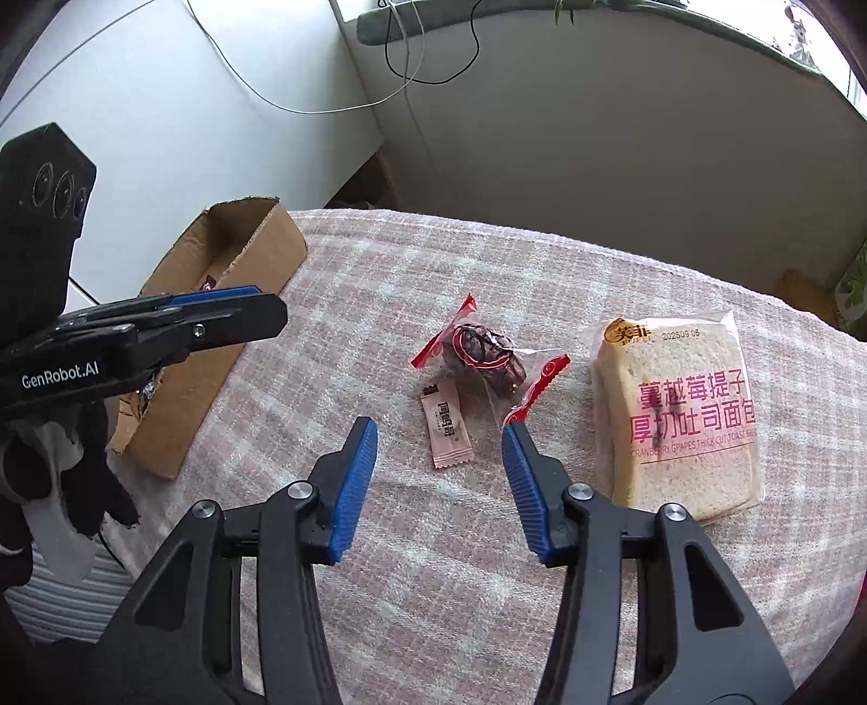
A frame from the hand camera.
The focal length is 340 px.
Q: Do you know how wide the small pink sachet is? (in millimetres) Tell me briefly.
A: Around 20 millimetres across.
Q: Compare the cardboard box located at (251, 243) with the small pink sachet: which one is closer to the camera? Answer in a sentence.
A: Pretty sure it's the small pink sachet.
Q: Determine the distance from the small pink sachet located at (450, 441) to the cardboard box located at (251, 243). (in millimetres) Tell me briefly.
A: Approximately 206 millimetres.
